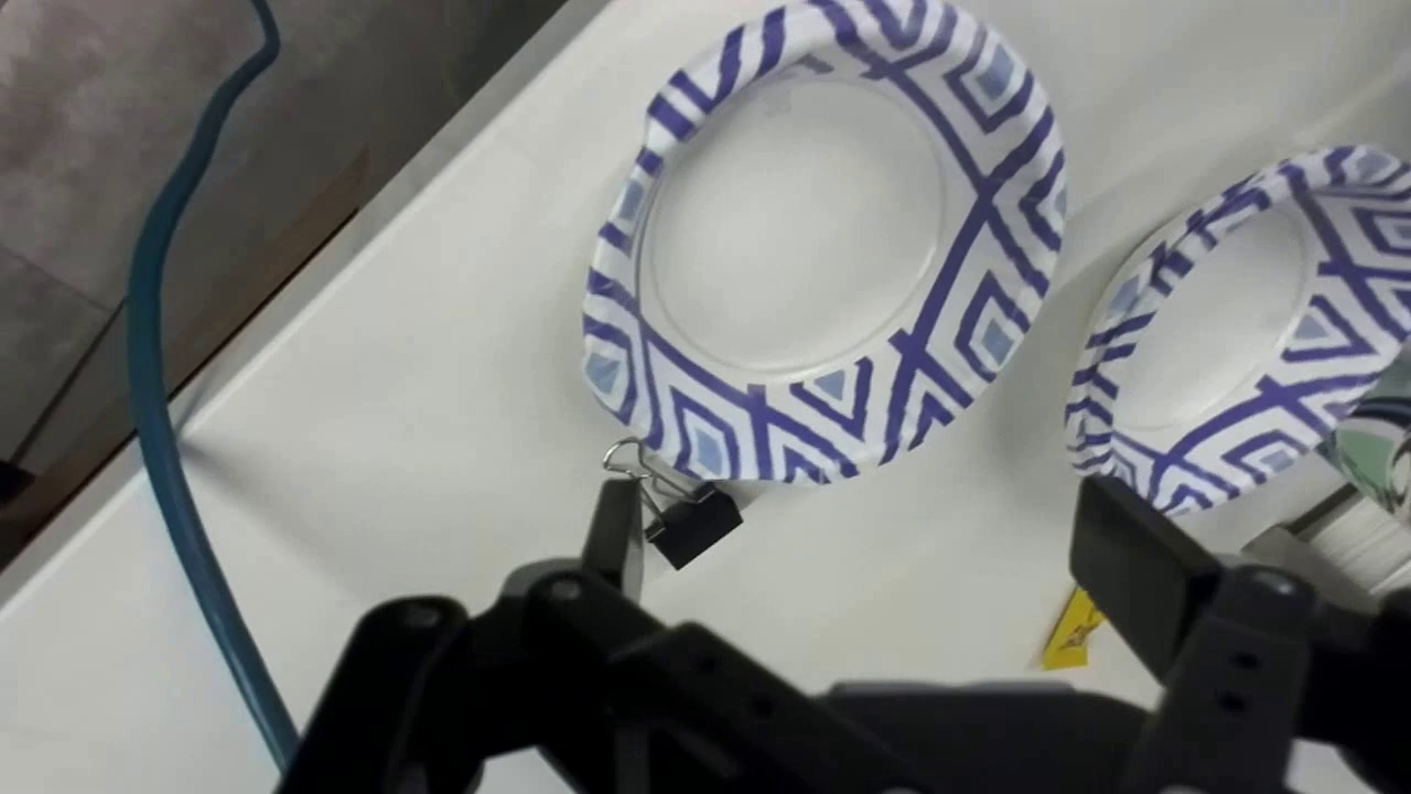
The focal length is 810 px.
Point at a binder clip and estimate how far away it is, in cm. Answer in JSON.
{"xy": [698, 519], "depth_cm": 29.9}
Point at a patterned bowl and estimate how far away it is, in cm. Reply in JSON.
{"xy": [825, 255], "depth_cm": 26.6}
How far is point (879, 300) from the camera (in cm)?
28.2
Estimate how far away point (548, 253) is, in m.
0.24
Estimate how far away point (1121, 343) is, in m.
0.27
